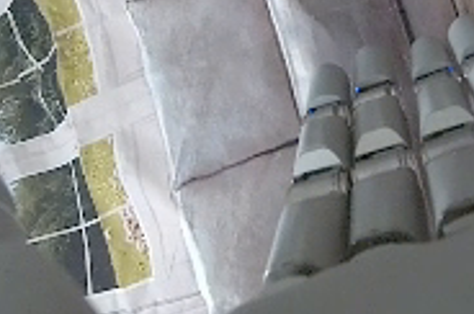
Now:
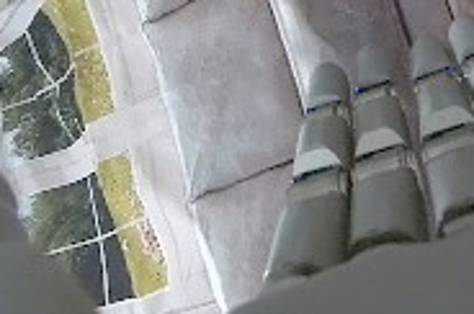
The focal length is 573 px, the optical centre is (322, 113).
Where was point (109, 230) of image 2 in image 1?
[92, 217]
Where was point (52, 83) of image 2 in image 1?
[35, 65]
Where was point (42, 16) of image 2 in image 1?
out of view
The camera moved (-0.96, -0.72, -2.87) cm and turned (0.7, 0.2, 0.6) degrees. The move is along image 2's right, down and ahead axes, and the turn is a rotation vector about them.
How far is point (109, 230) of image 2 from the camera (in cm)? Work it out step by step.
In image 1: (92, 217)
Lens distortion: small, but non-square pixels can throw off triangulation
Depth ≈ 68.4 cm
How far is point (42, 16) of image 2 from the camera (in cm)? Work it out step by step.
In image 1: out of view, so can't triangulate
Depth ≈ 68.1 cm
